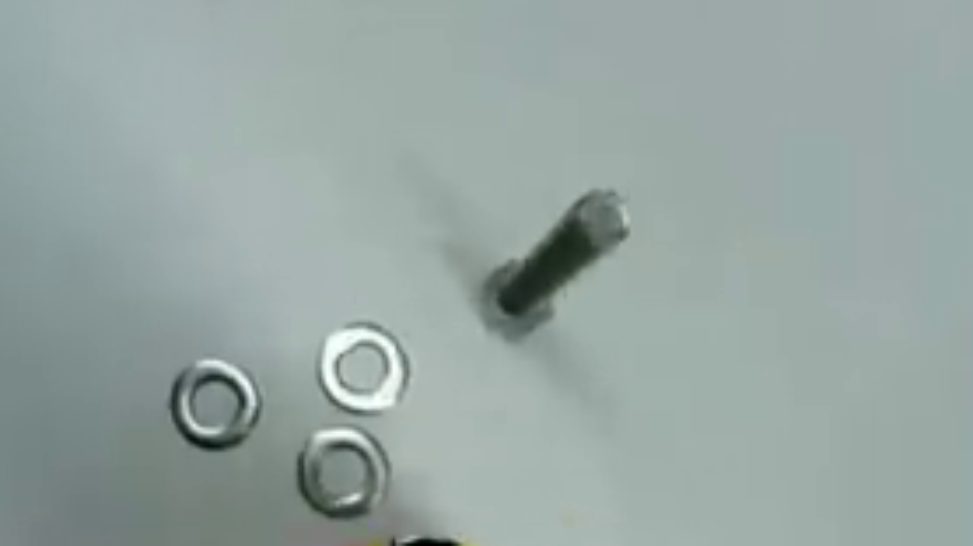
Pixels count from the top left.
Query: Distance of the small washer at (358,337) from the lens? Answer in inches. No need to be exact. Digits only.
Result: 6
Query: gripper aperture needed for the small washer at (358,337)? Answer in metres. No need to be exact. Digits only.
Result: 0.02
